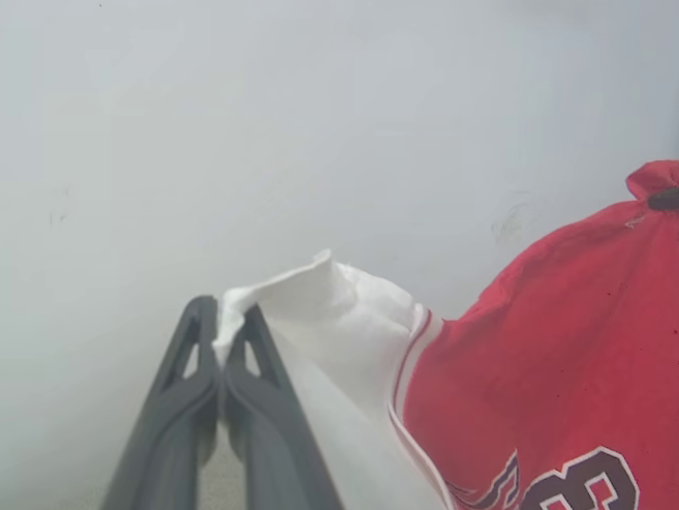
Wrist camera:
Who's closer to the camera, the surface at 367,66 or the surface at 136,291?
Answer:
surface at 136,291
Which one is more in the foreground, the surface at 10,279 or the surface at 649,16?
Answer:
surface at 10,279
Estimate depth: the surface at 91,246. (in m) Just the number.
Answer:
0.570
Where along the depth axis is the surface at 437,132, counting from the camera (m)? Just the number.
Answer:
0.787
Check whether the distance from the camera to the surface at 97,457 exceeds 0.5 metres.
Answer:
Yep
